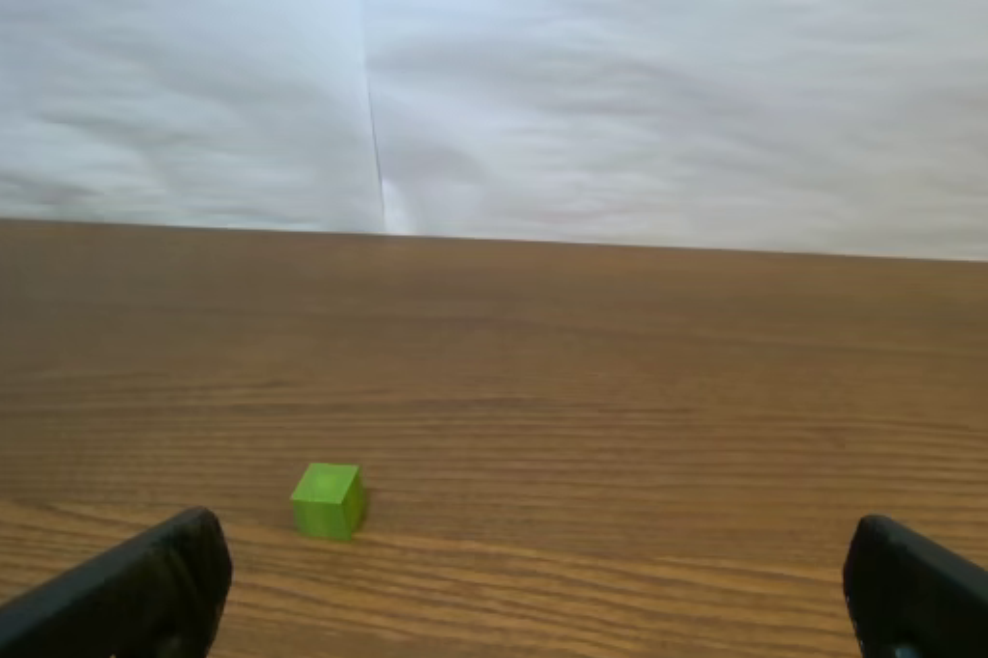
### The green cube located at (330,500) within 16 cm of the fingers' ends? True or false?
False.

